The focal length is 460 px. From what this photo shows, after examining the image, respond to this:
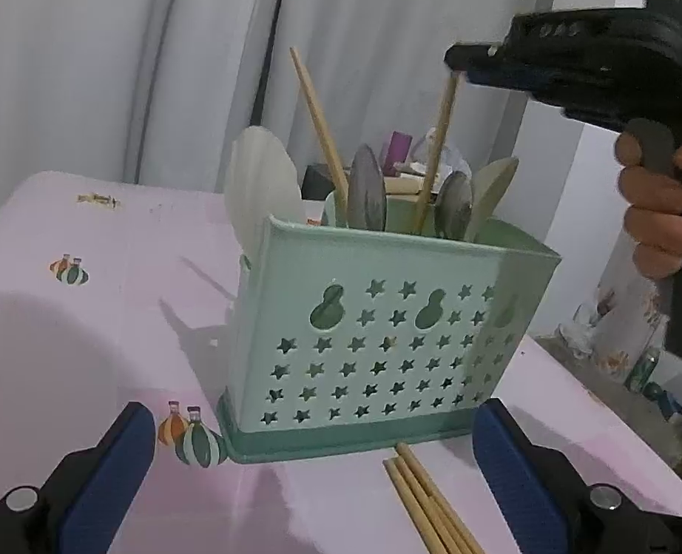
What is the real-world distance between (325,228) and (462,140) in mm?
1567

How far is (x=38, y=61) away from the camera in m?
0.779

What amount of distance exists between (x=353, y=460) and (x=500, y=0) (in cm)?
165.3

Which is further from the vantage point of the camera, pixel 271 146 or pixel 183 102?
pixel 183 102

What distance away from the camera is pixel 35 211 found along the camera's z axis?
1.462 ft

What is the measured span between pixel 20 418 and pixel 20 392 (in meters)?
0.023

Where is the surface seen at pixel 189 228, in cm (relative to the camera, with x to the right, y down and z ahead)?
(-17.9, -5.9, 51.7)

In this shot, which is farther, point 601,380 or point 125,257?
point 601,380

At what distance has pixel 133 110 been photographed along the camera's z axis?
3.149 feet

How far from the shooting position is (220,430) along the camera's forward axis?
0.255 meters

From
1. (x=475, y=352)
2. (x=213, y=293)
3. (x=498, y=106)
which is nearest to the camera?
(x=475, y=352)

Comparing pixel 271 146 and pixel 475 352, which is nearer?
pixel 271 146

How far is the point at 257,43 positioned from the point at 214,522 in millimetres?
1106

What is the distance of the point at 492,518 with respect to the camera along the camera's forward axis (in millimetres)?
239

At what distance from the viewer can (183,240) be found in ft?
1.587

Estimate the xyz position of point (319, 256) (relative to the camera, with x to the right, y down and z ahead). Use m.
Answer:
(-0.009, -0.009, 0.192)

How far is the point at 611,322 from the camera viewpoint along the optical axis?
1.579m

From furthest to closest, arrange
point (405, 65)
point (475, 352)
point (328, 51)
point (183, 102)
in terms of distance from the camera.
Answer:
point (405, 65)
point (328, 51)
point (183, 102)
point (475, 352)

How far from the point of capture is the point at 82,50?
0.821 metres

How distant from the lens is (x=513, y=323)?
0.881ft

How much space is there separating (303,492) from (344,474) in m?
0.030

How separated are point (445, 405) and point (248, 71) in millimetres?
1023

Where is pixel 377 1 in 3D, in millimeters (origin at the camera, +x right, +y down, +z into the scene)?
(122, -836, 1200)
